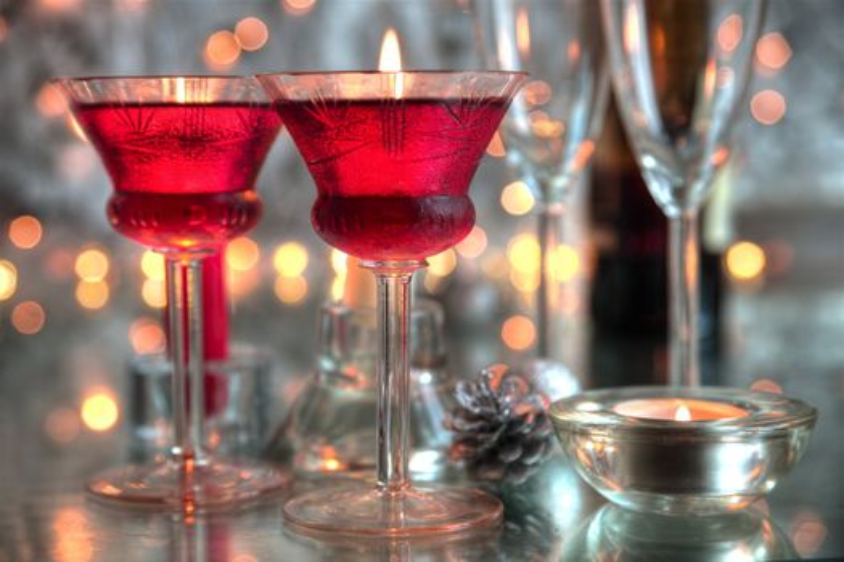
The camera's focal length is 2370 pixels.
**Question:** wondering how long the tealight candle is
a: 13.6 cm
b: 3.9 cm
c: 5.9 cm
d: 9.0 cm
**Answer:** b

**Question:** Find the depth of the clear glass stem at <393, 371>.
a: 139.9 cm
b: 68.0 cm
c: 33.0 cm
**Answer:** b

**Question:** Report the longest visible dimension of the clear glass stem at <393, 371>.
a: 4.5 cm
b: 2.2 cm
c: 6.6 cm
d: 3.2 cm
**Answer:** c

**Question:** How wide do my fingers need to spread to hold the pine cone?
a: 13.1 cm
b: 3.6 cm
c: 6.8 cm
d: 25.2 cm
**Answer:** b

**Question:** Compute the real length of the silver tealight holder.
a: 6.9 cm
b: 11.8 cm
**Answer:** a

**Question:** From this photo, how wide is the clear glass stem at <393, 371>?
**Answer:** 0.9 cm

